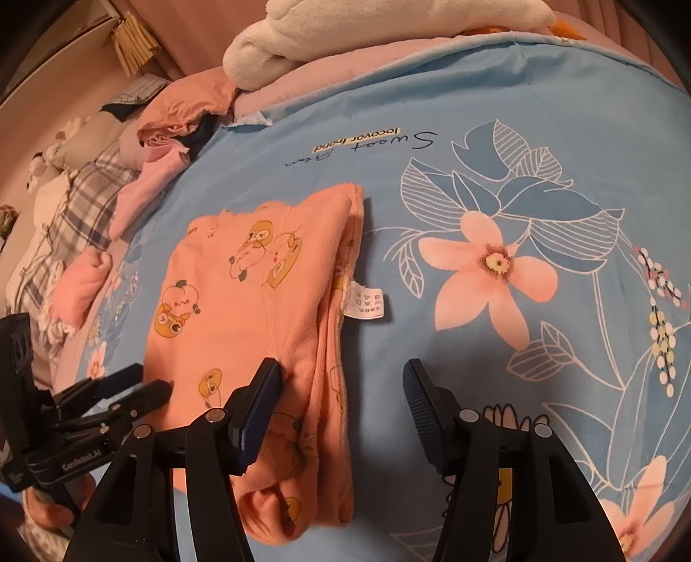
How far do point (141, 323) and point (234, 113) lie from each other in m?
0.44

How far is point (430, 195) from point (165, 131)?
2.029 ft

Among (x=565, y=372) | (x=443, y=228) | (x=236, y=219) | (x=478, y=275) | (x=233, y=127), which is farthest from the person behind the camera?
(x=233, y=127)

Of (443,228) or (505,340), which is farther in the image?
(443,228)

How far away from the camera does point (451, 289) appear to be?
0.465 ft

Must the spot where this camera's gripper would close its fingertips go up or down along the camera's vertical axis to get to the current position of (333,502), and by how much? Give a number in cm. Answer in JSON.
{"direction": "down", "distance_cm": 5.6}

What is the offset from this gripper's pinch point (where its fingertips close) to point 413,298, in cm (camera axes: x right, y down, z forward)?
(3.8, -3.6, 1.9)

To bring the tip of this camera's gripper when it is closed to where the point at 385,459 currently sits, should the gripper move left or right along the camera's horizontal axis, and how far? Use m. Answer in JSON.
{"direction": "right", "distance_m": 0.019}

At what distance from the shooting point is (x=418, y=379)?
0.10m

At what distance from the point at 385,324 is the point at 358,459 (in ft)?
0.25

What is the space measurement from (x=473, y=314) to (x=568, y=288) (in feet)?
0.20

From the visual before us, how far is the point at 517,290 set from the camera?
4.91 inches

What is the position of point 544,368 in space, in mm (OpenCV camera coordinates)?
(98, 35, 101)

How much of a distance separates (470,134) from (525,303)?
7.05 inches

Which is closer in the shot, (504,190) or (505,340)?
(505,340)

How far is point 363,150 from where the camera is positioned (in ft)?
0.80

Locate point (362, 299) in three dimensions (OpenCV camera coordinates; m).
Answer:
(0.010, 0.001, 0.142)

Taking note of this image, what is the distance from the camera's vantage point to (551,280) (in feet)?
0.39

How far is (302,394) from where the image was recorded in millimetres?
112

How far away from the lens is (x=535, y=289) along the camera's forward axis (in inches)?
4.72

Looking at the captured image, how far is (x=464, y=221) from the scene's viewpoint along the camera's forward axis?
0.527 feet

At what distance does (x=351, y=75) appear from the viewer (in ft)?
0.93

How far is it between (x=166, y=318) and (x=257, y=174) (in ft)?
0.73

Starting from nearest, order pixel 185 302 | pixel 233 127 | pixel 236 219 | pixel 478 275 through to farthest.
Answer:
pixel 478 275, pixel 185 302, pixel 236 219, pixel 233 127

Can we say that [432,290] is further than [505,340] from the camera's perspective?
Yes

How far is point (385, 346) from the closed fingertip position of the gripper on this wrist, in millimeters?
26

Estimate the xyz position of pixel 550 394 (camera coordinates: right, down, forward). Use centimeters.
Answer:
(9.8, 4.6, 9.3)
